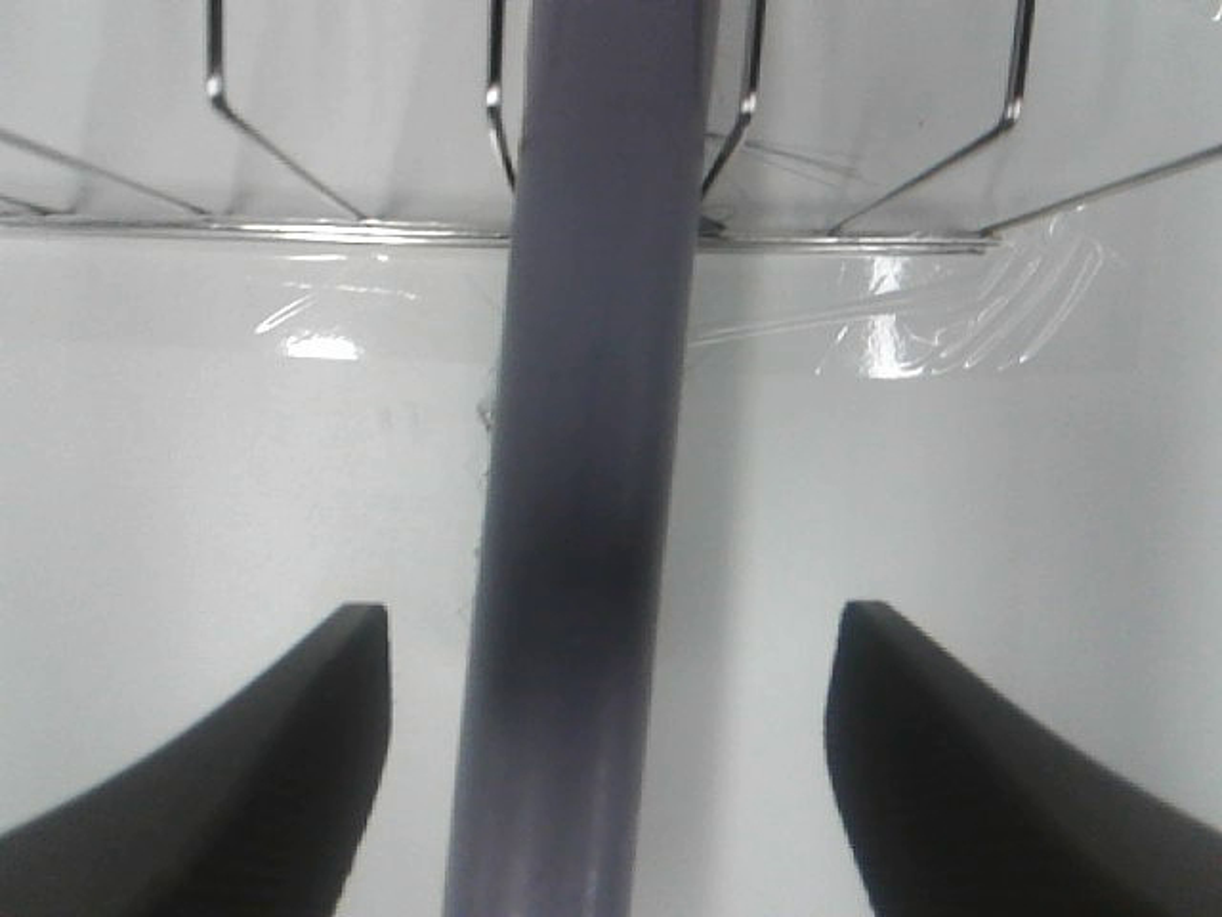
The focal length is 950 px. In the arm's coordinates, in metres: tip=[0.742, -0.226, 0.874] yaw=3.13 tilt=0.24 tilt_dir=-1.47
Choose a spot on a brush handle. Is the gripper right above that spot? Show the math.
Brush handle: at (583, 383)
Spot straight below the gripper: (613, 598)
Offset right in the picture ≈ -0.004 m
Offset up in the picture ≈ 0.034 m
Picture right, in the arm's axes = (cos(yaw), sin(yaw)) = (cos(3.13), sin(3.13)) = (-1.000, 0.012)
Picture up, in the arm's axes = (-sin(yaw), cos(yaw)) = (-0.012, -1.000)
Move = offset right × picture right + offset up × picture up = -0.004 × (-1.000, 0.012) + 0.034 × (-0.012, -1.000) = (0.004, -0.034) m
Goal = tip + move = (0.742, -0.226) + (0.004, -0.034) = (0.746, -0.260) m
Length of the move = √(0.004² + (-0.034)²) = 0.034 m
Lined up (within 0.02 m)? 0.034 ≥ 0.02, so no
